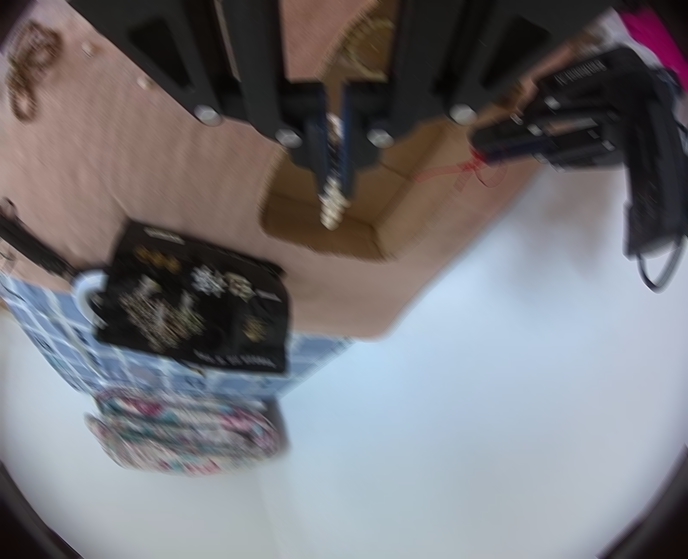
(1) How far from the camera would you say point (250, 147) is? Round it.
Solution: 23 centimeters
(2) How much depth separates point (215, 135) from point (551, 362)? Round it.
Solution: 7 centimeters
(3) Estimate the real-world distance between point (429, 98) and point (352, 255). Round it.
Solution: 23 centimeters
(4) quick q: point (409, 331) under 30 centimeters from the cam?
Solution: No
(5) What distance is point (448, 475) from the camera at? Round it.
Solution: 34 centimeters
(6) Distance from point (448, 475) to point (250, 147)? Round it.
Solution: 60 centimeters
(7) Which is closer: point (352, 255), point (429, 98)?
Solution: Point (429, 98)
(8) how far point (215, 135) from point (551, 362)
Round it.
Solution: 52 centimeters
